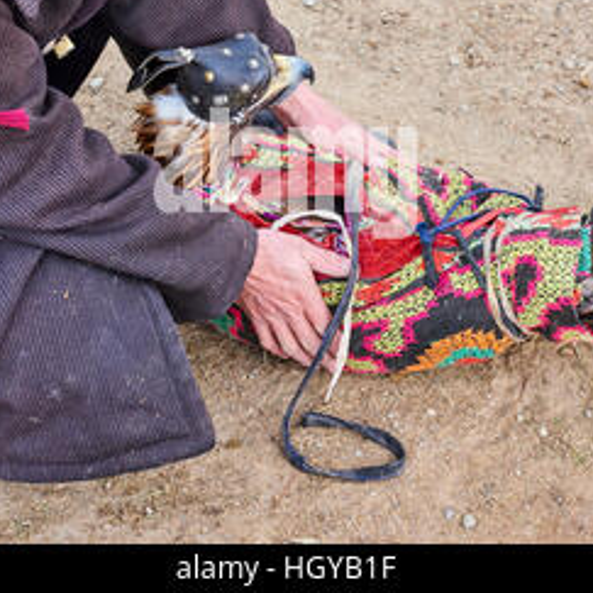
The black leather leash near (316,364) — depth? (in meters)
1.58 metres, roughly.
